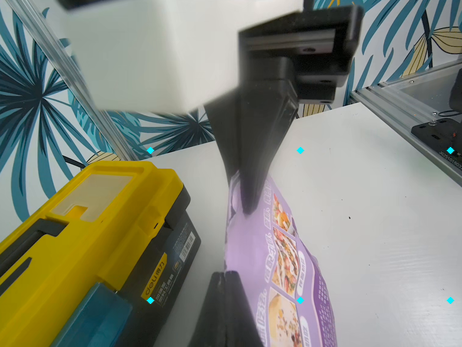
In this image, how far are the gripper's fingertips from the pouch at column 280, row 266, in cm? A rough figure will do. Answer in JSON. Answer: {"value_cm": 6}
